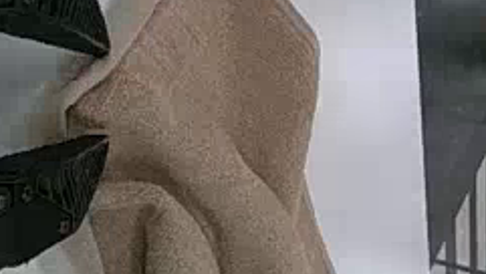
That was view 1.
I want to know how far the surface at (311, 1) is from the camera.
About 36.8 centimeters.

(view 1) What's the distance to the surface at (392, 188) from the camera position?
About 54.1 centimeters.

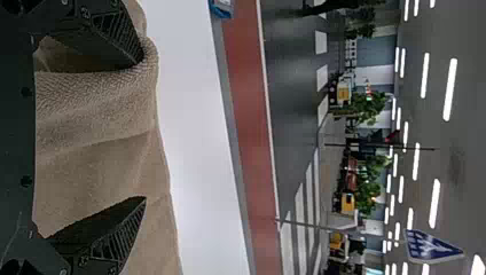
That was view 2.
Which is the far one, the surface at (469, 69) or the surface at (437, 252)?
The surface at (469, 69).

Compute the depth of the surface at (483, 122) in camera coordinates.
About 364.4 centimeters.

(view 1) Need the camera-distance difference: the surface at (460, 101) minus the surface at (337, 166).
About 376.8 centimeters.

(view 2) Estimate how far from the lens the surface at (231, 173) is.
About 54.7 centimeters.

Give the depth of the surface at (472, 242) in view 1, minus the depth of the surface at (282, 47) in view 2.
130.2 centimeters.

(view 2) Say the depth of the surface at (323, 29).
About 694.1 centimeters.

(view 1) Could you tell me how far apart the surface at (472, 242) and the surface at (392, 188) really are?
About 514.0 centimeters.

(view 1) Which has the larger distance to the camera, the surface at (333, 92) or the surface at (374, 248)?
The surface at (374, 248).

